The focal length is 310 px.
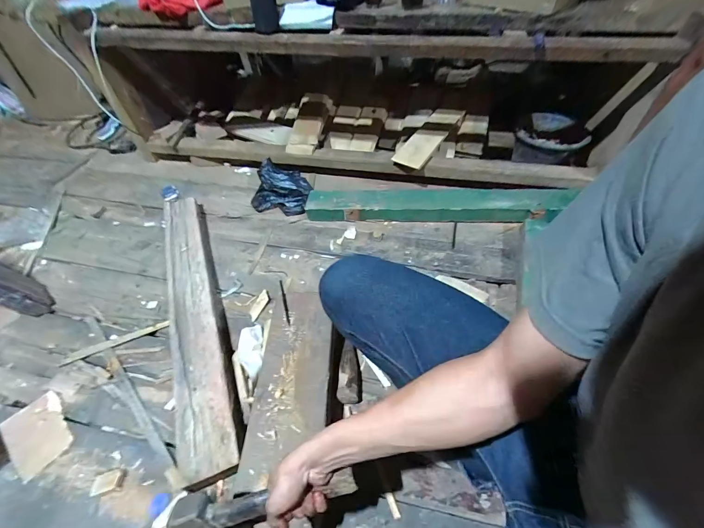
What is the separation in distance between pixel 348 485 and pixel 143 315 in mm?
716

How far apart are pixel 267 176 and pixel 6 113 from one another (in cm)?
178.1

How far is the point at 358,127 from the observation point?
1324mm

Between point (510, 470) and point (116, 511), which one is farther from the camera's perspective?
point (116, 511)

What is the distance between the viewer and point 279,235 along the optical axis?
1.028 meters

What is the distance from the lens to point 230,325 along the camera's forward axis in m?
0.811

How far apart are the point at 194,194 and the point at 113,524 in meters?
0.983

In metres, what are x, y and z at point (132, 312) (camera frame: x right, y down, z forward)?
(-0.592, 0.130, 0.834)

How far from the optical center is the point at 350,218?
1047mm

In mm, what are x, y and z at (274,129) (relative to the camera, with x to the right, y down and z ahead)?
(-324, -559, 1292)

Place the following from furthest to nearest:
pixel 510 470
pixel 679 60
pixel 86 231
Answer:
pixel 86 231 > pixel 679 60 > pixel 510 470

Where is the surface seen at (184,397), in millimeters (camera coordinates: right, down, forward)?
(-345, 275, 637)

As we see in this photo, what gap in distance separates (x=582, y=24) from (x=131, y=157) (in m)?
1.679

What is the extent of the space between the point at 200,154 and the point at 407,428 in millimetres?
1288

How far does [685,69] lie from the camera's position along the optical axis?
0.734 m

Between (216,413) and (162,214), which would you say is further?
(162,214)

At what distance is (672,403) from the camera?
18.7 centimetres

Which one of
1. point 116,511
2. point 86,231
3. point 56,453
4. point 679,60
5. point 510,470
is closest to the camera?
point 510,470

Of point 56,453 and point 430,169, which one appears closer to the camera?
point 56,453

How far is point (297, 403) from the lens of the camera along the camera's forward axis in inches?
23.44

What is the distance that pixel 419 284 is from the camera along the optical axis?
0.430 metres

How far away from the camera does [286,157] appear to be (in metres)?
1.229

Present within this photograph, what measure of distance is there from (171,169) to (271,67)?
0.840 meters
